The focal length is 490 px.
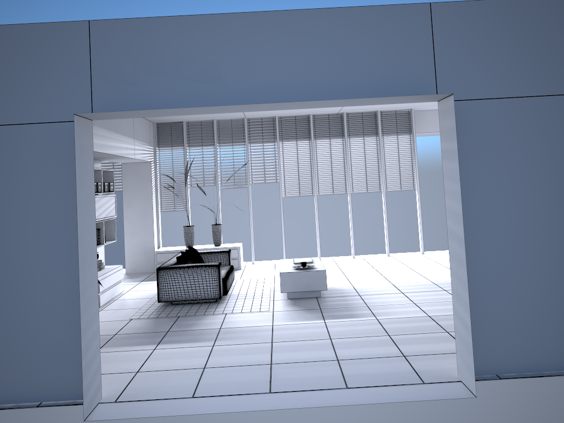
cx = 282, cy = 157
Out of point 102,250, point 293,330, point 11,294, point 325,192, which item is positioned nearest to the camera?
point 11,294

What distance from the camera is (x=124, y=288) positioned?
323 inches

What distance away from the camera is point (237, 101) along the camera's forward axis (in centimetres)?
398

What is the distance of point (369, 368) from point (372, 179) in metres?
6.36

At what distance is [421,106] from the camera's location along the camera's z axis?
994cm

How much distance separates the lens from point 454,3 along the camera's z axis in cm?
404

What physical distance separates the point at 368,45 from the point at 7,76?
117 inches

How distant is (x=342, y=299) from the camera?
260 inches

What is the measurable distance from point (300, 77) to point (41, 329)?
2.90 meters

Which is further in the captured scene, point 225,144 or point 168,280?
point 225,144

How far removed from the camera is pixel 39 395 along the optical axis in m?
3.84

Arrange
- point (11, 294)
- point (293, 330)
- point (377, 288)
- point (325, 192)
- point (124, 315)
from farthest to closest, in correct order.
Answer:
point (325, 192), point (377, 288), point (124, 315), point (293, 330), point (11, 294)

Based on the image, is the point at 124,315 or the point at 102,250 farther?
the point at 102,250

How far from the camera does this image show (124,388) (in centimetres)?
402

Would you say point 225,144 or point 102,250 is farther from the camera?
point 225,144

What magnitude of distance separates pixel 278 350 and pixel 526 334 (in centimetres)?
222

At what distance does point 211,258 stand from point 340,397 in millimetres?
4802

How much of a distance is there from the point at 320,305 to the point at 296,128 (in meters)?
4.74

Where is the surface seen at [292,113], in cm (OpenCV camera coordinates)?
(22, -90, 1003)

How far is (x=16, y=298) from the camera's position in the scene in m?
3.88

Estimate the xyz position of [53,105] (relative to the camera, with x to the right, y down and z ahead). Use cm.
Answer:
(-187, -43, 397)

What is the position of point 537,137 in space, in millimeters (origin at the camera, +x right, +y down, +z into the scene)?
(2102, -161, 3989)

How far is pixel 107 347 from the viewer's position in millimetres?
5110
